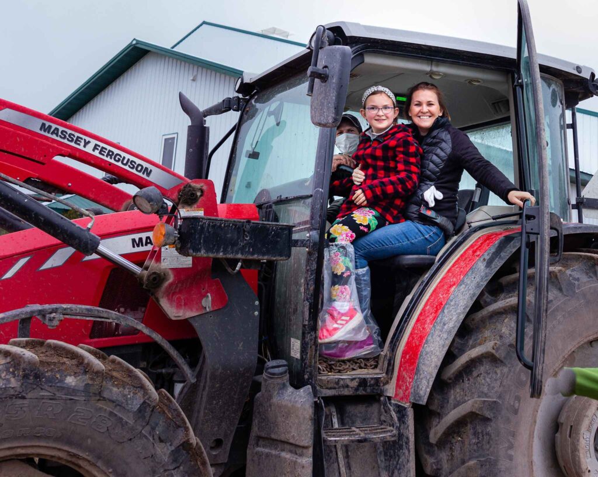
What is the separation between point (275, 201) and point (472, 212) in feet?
3.66

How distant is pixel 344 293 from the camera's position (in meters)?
2.77

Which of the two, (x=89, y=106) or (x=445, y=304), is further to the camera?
(x=89, y=106)

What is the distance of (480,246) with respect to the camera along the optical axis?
9.39 ft

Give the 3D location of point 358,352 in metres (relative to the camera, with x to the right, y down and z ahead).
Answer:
(0.27, 0.52, 2.79)

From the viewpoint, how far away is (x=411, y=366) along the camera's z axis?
2656 millimetres

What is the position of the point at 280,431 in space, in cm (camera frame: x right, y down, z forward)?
(-7, 78, 249)

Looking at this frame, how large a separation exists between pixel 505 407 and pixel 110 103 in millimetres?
17649

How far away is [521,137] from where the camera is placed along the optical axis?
3219mm

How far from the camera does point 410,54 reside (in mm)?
2986

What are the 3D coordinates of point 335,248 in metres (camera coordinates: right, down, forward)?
(0.17, 0.04, 2.82)

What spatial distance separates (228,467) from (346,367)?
673mm

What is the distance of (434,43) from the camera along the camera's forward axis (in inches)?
116

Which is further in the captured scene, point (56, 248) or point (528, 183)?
point (528, 183)

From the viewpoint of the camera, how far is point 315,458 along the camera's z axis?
8.34 feet

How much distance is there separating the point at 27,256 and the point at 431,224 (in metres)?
1.86

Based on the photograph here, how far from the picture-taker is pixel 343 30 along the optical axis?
2.78m

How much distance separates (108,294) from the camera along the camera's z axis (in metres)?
2.64

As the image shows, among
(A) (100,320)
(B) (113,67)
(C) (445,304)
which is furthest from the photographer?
(B) (113,67)

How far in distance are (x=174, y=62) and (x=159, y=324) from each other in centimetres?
1481

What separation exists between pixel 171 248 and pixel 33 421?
85cm

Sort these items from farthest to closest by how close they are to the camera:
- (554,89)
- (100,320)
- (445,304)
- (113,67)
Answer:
(113,67) > (554,89) > (445,304) > (100,320)
